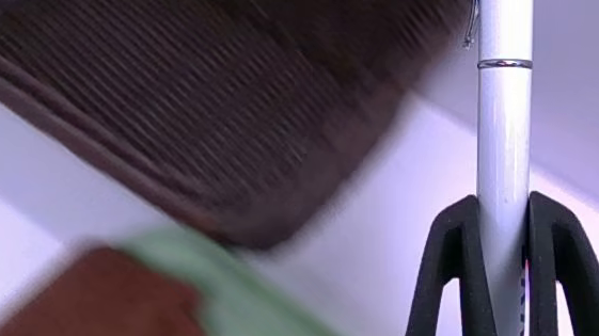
Input: How far is the spot at pixel x=279, y=258 from where the picture was taken? [cm]
Output: 38.8cm
Input: How far is the spot at pixel x=189, y=268 from where the picture was taken? [cm]
Output: 38.4cm
Input: How far is the spot at pixel x=32, y=72 from where the picture was taken? [cm]
Output: 46.2cm
